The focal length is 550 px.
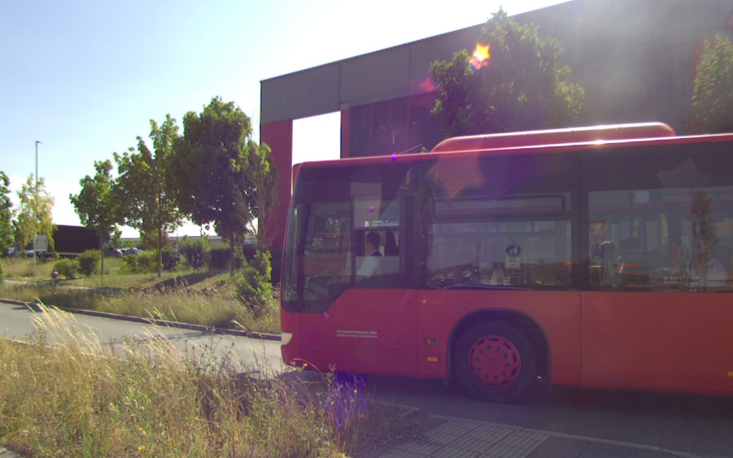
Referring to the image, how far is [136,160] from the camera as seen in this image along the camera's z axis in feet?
84.3

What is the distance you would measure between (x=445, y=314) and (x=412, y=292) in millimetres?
441

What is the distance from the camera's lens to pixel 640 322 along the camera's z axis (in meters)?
5.59

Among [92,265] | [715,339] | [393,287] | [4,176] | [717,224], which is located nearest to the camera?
[715,339]

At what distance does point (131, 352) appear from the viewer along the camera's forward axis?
30.2 ft

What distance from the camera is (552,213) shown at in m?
8.28

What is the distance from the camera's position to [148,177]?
27568 mm

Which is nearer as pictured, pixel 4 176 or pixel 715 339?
pixel 715 339

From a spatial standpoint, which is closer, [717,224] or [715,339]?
[715,339]

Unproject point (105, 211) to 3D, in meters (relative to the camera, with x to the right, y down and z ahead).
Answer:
(-14.56, -0.91, 29.86)

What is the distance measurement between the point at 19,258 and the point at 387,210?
6002 cm

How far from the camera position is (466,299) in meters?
6.05

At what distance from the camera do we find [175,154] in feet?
80.2

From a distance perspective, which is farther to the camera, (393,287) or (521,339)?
(393,287)

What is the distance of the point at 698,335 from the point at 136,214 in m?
26.0

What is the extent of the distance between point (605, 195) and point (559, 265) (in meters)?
2.28

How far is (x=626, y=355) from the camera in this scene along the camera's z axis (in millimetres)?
5601

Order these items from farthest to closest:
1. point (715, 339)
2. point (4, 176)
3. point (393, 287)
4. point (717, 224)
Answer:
point (4, 176), point (717, 224), point (393, 287), point (715, 339)

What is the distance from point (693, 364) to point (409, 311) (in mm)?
2819

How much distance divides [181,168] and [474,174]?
1863 centimetres

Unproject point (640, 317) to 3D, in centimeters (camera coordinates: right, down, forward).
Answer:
(276, 87, 563)

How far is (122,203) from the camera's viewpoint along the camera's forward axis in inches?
1074

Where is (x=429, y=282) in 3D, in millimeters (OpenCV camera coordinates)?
(704, 586, 6167)
